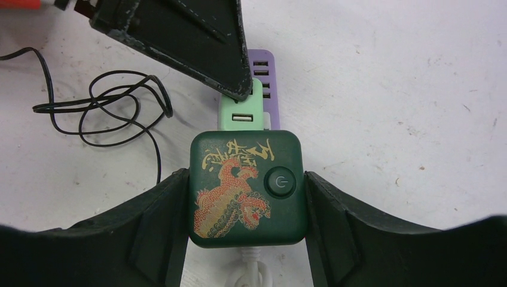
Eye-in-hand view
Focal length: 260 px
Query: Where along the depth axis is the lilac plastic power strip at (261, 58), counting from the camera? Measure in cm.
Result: roughly 22.2 centimetres
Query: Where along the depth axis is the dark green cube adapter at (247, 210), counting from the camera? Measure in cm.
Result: roughly 11.8 centimetres
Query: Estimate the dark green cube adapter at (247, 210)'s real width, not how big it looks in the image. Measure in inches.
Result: roughly 2.1 inches
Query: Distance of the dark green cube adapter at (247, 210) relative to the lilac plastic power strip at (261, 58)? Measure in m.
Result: roughly 0.147 metres
